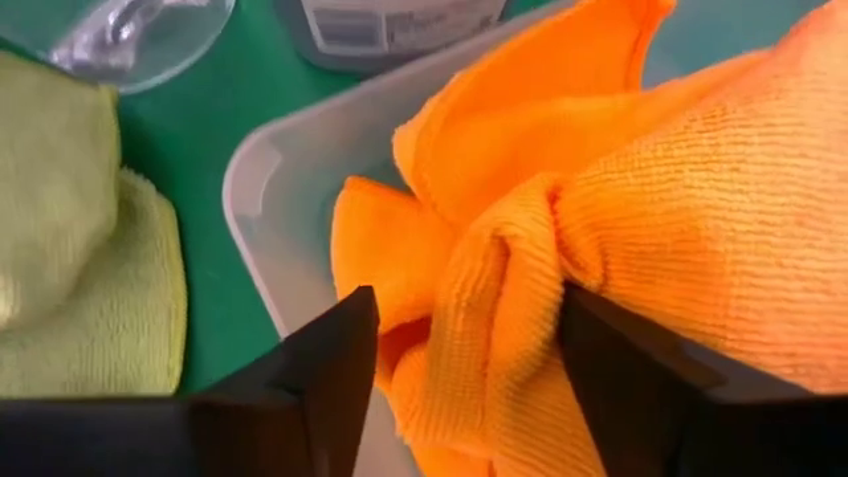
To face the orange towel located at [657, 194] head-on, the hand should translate 36 mm to the right and 34 mm up.
